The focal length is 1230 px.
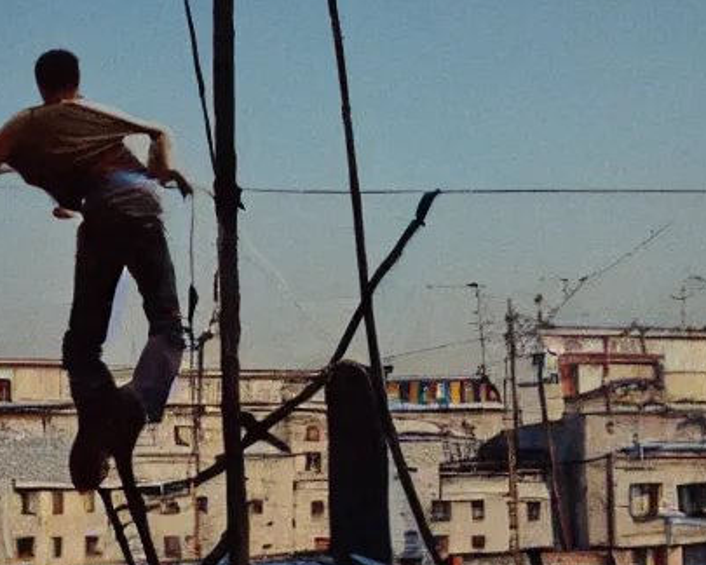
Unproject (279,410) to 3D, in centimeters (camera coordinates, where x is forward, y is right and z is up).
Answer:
(433, -26, -45)

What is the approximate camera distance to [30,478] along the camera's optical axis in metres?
16.2

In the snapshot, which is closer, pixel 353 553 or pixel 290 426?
pixel 353 553

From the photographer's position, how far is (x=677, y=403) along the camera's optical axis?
2624cm

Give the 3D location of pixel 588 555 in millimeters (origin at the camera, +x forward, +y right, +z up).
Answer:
(21455, 4041, -4677)

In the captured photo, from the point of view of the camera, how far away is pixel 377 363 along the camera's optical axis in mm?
4394

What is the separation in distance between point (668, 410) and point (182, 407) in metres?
14.8

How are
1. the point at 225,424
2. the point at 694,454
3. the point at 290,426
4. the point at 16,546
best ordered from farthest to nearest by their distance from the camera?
the point at 694,454
the point at 290,426
the point at 16,546
the point at 225,424

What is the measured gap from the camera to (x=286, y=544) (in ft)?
69.9

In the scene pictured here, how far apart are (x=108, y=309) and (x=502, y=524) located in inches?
866

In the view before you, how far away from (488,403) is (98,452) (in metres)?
21.1

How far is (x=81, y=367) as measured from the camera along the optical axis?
4.54m

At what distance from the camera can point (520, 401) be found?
27.3 m

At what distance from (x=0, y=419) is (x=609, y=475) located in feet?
45.7

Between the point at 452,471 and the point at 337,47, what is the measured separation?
21.0m

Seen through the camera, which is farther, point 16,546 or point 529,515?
point 529,515

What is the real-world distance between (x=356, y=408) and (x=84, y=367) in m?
2.61

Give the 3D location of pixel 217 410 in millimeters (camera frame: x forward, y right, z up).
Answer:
(13825, -1513, -1423)

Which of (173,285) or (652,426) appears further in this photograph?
(652,426)

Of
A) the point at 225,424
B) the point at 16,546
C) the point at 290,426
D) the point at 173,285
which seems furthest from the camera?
the point at 290,426

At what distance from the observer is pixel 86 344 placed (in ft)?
14.9

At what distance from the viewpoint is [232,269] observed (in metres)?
3.97

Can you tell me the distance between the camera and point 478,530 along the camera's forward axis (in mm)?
25620
